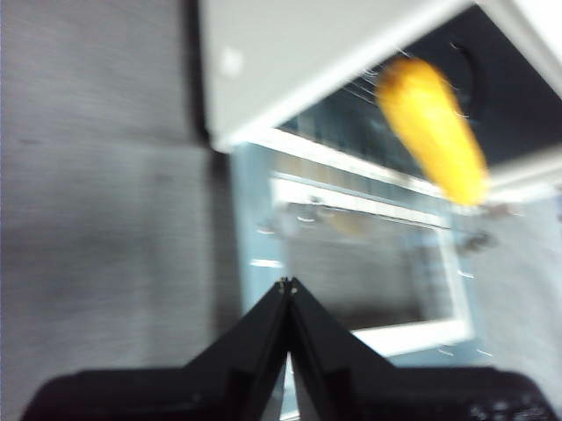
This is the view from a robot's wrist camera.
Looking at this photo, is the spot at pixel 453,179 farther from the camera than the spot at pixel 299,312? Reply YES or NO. YES.
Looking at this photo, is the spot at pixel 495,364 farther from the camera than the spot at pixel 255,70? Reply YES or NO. YES.
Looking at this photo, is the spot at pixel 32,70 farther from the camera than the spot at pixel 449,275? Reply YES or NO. NO.
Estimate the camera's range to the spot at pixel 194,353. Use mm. 239 mm.
